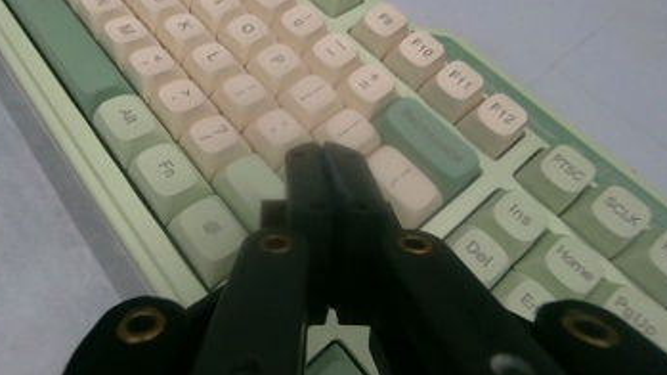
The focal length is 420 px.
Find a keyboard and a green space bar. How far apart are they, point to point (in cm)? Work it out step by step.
Keyboard: pixel (207, 52), depth ≈ 15.0 cm
Green space bar: pixel (90, 77), depth ≈ 13.9 cm
Difference in the image plane ≈ 3.9 cm
Depth difference = 15.0 − 13.9 = 1.1 cm
Distance = √(difference in the image plane² + depth difference²) = √(3.9² + 1.1²) = 4.1 cm
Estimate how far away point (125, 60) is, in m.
0.146
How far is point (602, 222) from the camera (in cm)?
12.6
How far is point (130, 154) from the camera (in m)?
0.128
